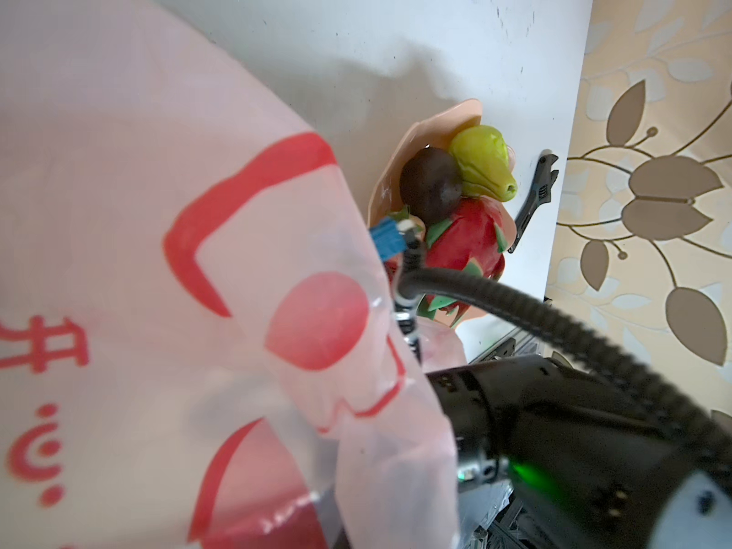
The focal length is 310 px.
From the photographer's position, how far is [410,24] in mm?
287

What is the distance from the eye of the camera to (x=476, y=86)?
369mm

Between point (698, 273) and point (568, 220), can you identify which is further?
point (568, 220)

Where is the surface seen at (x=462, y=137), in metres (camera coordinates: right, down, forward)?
(0.093, -0.123, 0.285)

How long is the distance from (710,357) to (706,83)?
46.9 cm

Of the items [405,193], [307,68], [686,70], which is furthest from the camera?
[686,70]

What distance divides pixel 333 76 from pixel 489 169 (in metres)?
0.154

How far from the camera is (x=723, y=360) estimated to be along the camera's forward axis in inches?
20.39

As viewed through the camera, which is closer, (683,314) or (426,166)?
(426,166)

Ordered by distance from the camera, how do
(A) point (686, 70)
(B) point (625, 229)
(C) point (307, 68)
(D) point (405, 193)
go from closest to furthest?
(C) point (307, 68) → (D) point (405, 193) → (A) point (686, 70) → (B) point (625, 229)

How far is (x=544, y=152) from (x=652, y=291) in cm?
36.5

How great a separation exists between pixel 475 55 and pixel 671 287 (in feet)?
1.925

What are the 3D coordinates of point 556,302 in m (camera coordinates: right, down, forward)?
(0.489, 0.066, 0.740)

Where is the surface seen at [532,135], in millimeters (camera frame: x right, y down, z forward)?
(281, -219, 488)

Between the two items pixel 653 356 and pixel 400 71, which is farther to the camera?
pixel 653 356

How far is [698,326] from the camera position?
53.5cm

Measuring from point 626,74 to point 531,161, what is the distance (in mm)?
284

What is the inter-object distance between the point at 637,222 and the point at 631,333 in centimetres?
23.1

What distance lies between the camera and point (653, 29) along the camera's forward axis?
1.651 feet

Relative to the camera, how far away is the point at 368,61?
0.885ft

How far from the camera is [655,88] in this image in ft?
1.696

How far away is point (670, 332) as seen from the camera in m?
0.571

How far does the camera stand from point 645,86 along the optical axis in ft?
1.730
